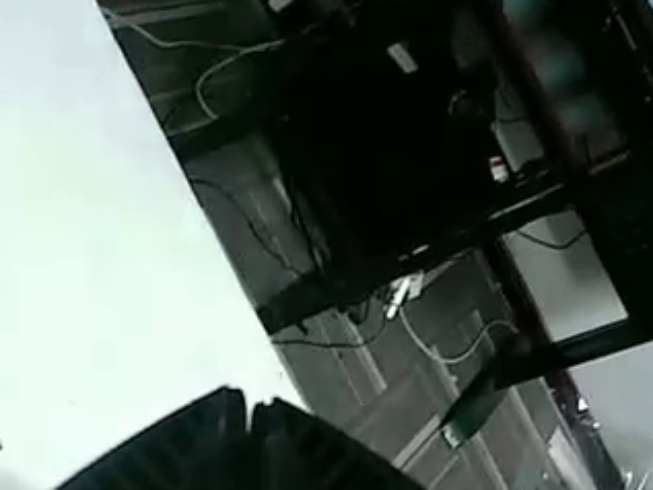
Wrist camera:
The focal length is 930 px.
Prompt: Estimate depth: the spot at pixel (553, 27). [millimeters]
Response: Depth: 1343 mm.

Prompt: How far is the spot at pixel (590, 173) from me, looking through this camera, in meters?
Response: Estimated at 1.356 m.

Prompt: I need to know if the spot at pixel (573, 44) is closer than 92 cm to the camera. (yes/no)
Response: No.

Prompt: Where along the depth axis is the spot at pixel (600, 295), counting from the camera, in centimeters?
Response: That's 221.9 cm.

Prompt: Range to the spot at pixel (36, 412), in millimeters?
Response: The camera is 420 mm from the spot at pixel (36, 412).

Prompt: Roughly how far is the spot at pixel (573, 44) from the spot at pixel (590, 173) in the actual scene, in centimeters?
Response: Around 18.3 cm, point to point.

